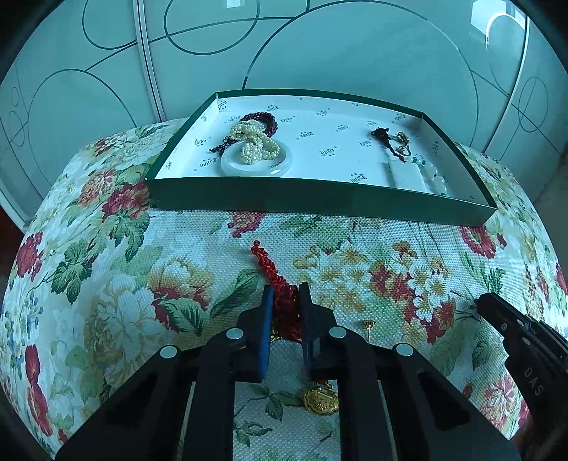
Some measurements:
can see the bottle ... No.
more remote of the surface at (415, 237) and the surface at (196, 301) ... surface at (415, 237)
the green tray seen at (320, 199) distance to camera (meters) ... 0.155
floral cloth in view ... Yes.
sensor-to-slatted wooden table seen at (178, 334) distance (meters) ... Not visible.
